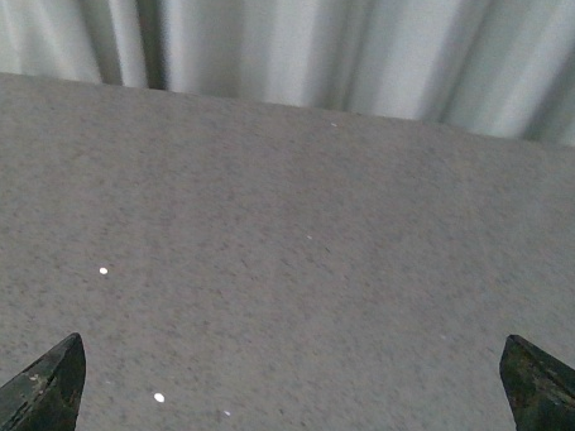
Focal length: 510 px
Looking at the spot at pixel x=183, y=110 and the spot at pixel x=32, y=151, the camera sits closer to the spot at pixel x=32, y=151.
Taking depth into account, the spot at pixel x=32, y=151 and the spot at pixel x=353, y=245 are 32 centimeters apart.
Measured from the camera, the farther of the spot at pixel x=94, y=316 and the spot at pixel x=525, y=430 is the spot at pixel x=94, y=316.
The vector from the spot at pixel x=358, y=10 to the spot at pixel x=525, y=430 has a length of 54 centimeters.
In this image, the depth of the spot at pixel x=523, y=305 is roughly 42 centimeters.
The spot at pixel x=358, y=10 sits 57 centimeters from the camera.
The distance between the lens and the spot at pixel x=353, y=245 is 44 centimeters.
